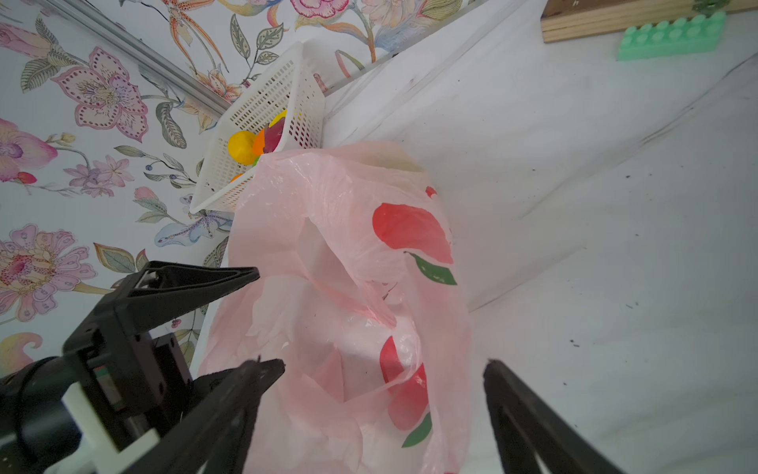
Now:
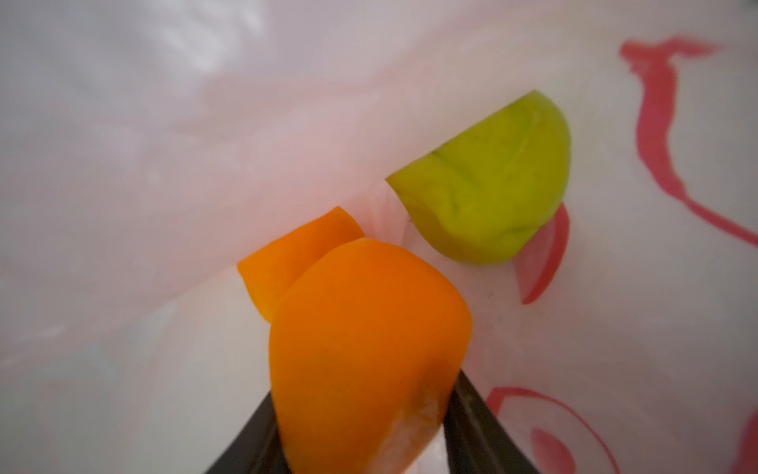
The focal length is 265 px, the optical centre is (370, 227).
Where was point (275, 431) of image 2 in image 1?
on the gripper
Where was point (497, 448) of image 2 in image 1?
on the gripper
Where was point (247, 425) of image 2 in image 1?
on the gripper
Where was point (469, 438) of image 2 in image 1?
on the gripper
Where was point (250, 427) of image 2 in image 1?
on the gripper
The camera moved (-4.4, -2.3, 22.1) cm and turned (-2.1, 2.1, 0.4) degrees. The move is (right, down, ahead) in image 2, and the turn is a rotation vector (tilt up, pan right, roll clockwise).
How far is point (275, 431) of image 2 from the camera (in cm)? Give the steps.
In image 1: it moves with the camera, so can't triangulate
Estimated depth ≈ 7.2 cm
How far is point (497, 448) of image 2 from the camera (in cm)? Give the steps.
In image 1: it moves with the camera, so can't triangulate
Estimated depth ≈ 6.3 cm
